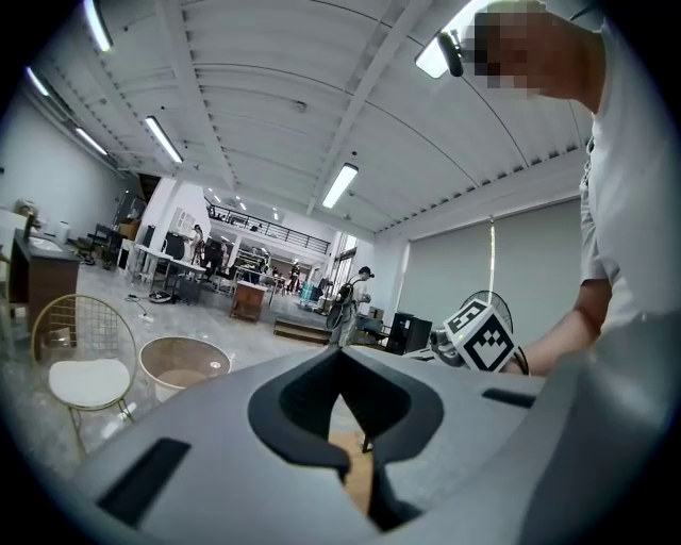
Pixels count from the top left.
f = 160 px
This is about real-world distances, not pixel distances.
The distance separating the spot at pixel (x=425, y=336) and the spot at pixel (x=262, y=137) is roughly 3.7 m.
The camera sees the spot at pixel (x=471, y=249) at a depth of 1.9 m.
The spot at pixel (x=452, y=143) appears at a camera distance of 1.3 m.
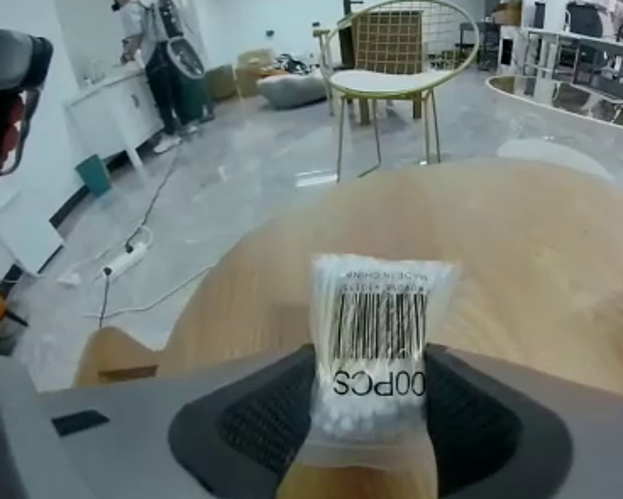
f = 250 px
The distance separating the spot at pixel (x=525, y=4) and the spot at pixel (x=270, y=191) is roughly 5.4 m.
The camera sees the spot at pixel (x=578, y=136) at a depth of 0.3 m.
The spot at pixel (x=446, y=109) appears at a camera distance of 1.7 m.
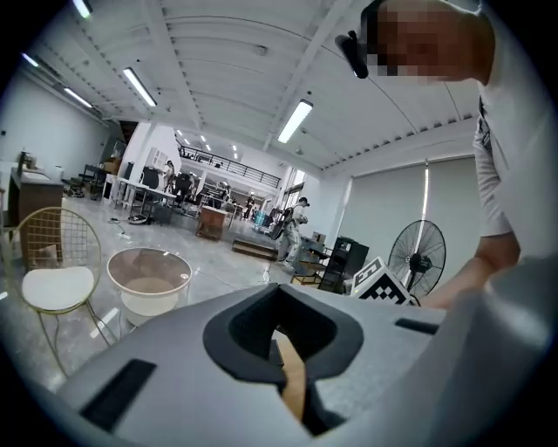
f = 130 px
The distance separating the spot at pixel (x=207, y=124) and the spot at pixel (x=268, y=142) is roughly 1.9 m.
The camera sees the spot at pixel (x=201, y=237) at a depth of 3.1 m.
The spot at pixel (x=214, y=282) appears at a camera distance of 1.5 m.
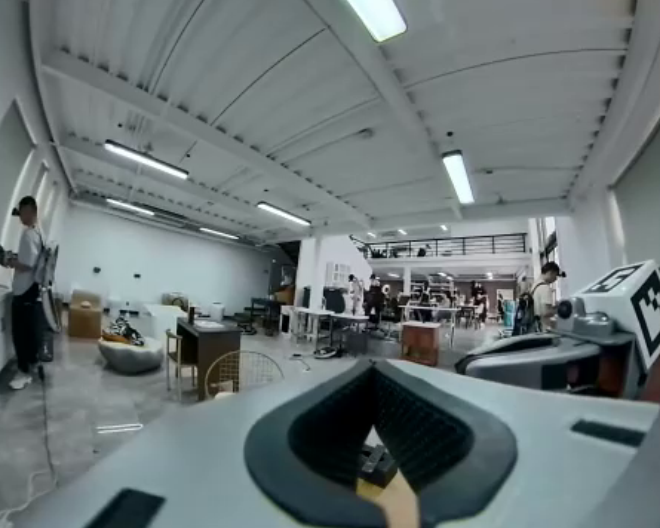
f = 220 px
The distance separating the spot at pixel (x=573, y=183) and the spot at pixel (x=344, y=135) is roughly 3.4 m.
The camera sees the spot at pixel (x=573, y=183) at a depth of 1.9 m.
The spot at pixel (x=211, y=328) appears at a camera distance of 2.2 m.
